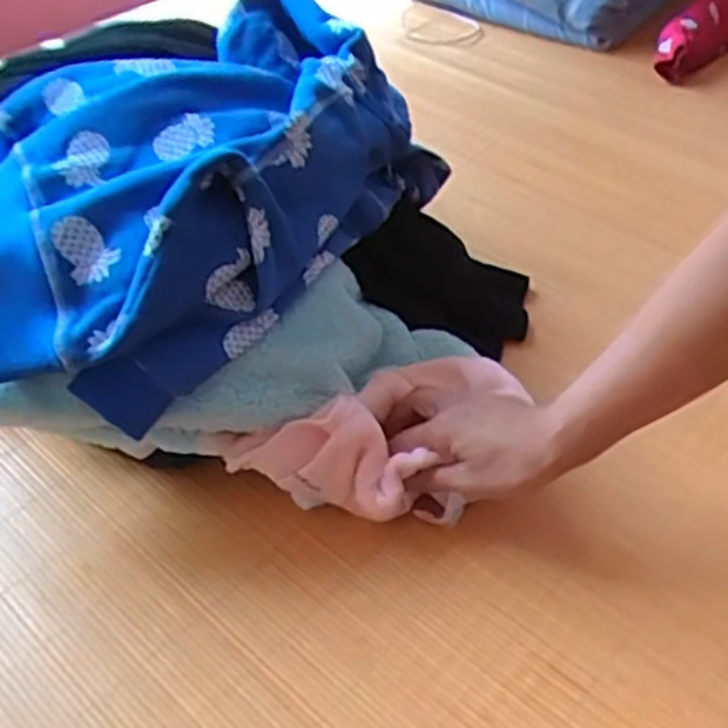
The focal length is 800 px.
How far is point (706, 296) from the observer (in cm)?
44.4

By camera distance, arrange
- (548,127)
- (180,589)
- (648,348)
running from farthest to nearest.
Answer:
(548,127) → (180,589) → (648,348)

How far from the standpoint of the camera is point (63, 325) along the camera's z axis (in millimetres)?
517

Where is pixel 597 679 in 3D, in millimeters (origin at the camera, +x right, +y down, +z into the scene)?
(155, 209, 521)

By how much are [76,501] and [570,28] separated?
3.220 feet

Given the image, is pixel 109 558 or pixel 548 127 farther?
pixel 548 127

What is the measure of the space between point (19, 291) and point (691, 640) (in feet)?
1.671

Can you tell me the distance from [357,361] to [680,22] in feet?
2.593

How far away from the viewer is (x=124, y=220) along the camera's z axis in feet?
1.817

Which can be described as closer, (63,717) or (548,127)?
(63,717)

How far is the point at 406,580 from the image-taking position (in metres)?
0.582

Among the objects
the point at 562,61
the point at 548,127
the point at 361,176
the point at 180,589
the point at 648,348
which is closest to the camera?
the point at 648,348

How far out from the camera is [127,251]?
0.534 meters

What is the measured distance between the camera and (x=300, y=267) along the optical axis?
0.592m

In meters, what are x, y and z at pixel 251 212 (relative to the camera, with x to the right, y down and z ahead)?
(-0.077, -0.103, 0.555)

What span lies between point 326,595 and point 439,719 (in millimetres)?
120

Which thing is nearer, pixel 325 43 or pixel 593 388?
pixel 593 388

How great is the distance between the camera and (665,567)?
1.934 ft

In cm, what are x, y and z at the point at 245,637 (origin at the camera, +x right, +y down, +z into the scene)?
(-8.3, 19.2, 55.3)

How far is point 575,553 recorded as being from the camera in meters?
0.596

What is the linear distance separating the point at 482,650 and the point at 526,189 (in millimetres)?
610

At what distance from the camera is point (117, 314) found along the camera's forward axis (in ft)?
1.723

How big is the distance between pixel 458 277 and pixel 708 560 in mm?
332
